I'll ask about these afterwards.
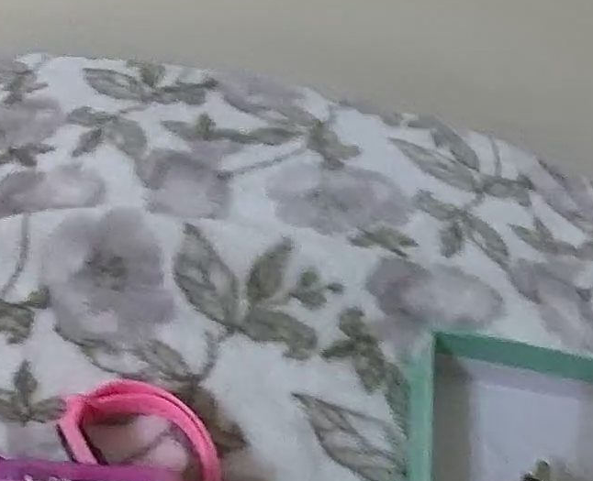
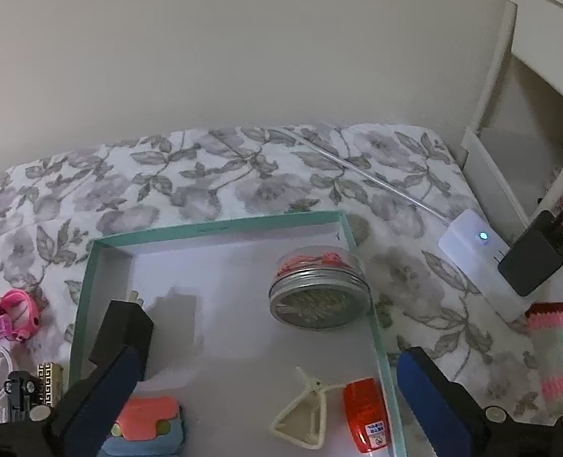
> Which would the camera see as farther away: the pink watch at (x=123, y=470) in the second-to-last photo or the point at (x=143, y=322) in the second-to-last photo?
The point at (x=143, y=322) in the second-to-last photo.
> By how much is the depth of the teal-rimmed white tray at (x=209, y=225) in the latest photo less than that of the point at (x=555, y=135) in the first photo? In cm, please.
11.2 cm.
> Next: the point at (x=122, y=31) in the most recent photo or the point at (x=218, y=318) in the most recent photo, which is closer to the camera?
The point at (x=218, y=318) in the most recent photo.
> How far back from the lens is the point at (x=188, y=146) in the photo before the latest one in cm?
32.4 cm.
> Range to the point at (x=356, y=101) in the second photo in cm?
39.7 cm.
